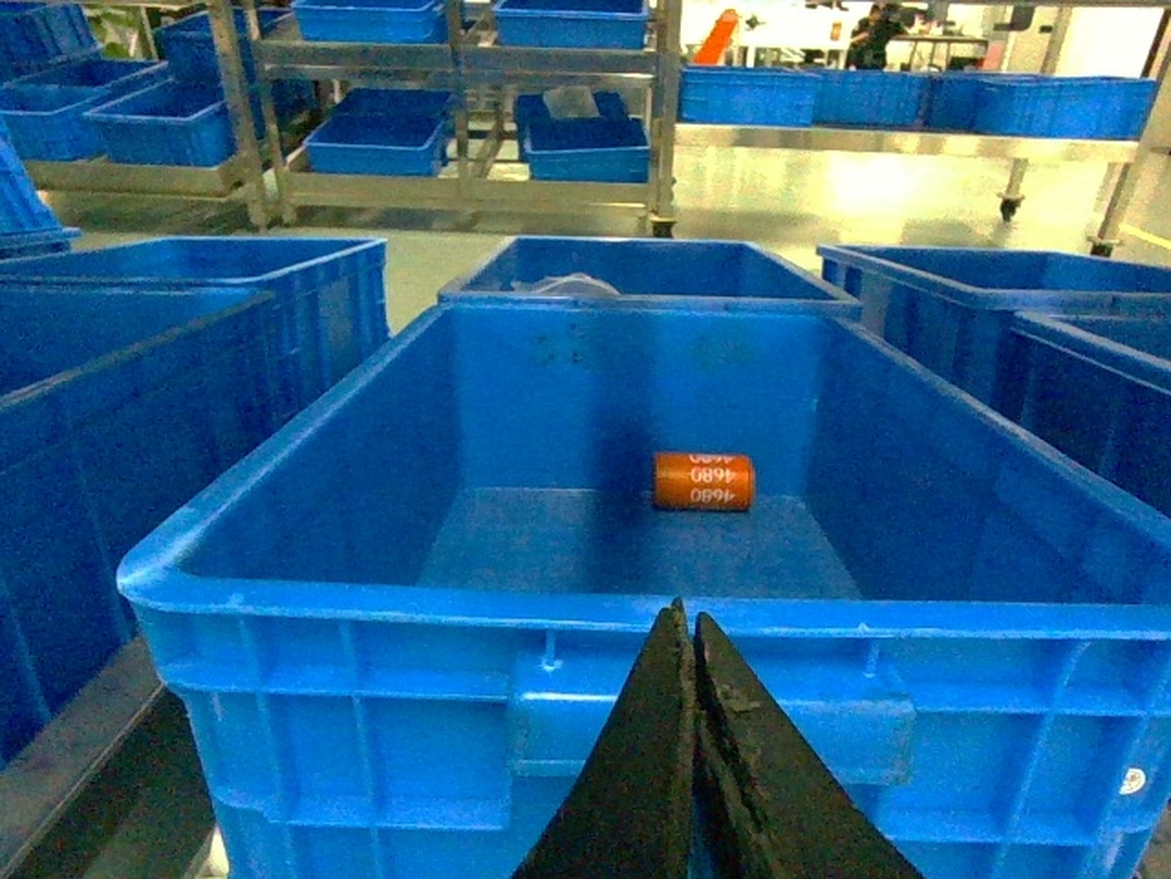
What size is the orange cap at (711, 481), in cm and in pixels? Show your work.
Real size ≈ 7.9 cm
Endpoints: (653, 480), (754, 483)
Size in the image = √((754 - 653)² + (483 - 480)²) = 101 px
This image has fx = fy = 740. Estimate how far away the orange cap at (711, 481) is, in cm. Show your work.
Distance = focal length · real size / size in the image = 740 · 7.9 / 101 = 57.9 cm
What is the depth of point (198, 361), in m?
0.50
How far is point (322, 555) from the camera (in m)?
0.32
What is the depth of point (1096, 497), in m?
0.27
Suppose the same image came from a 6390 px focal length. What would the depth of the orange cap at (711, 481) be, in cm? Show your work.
Distance = focal length · real size / size in the image = 6390 · 7.9 / 101 = 499.8 cm
